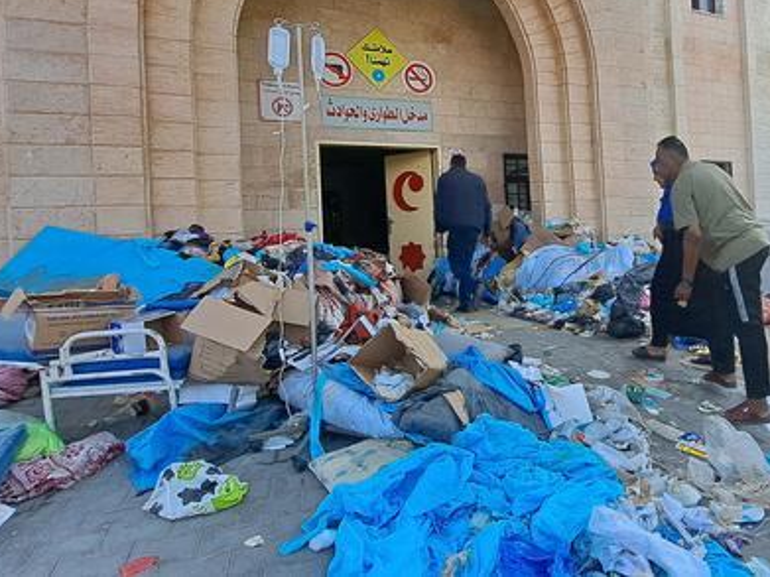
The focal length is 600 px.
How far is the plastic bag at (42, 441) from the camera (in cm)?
311.6
